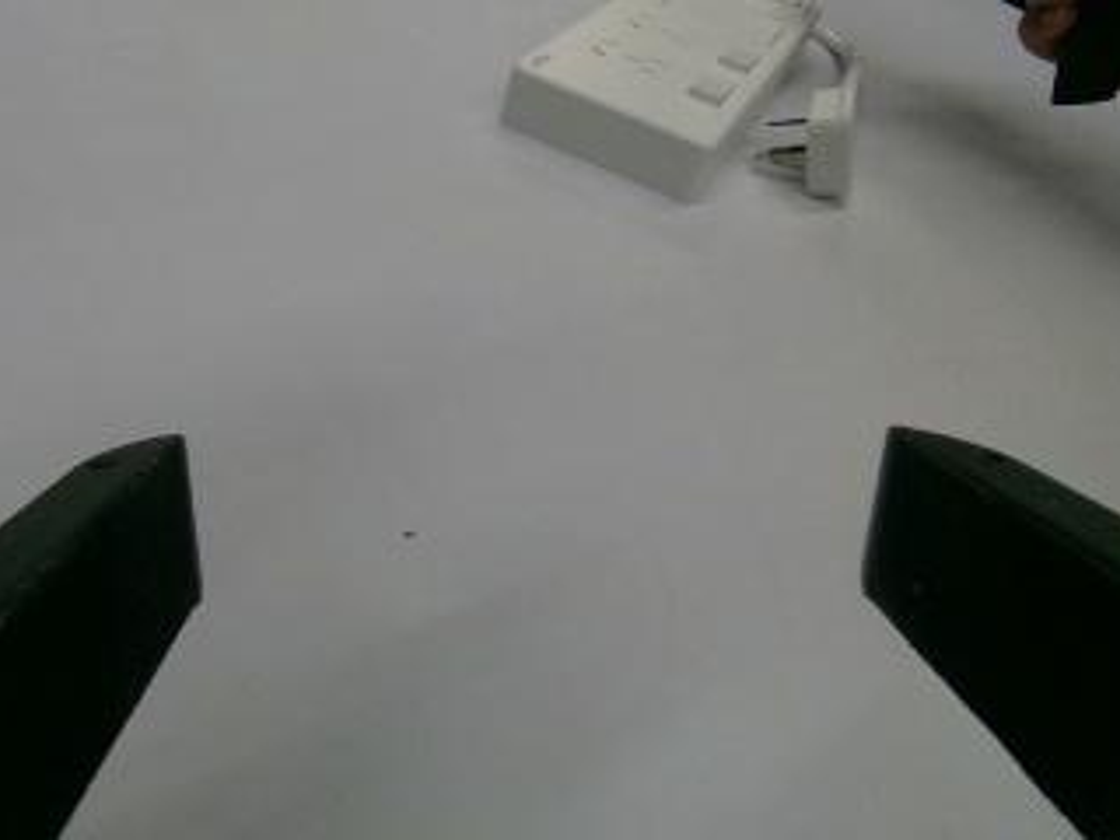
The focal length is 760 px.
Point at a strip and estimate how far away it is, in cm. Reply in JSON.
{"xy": [663, 68], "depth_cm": 32.2}
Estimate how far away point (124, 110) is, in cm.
27.8
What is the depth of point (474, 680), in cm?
15.7
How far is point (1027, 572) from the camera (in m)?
0.07
